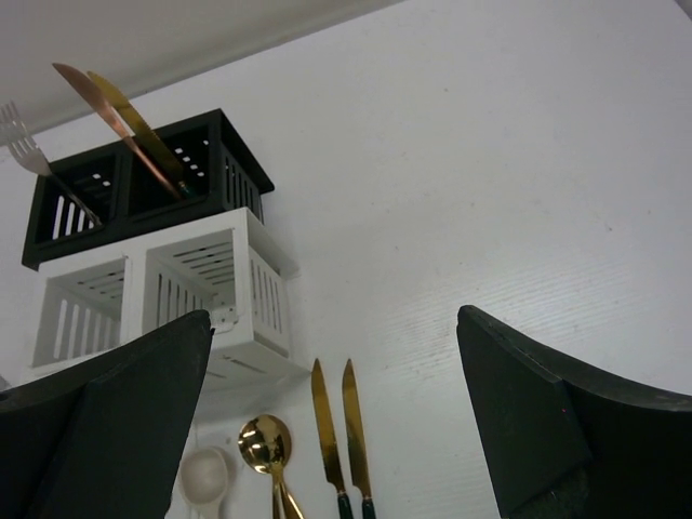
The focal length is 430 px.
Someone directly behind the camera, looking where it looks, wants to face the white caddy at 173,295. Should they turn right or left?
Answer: left
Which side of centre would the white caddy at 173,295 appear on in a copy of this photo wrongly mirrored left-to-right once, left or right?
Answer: right
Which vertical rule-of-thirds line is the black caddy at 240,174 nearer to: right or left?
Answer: left
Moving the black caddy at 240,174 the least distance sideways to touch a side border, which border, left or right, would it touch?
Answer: left
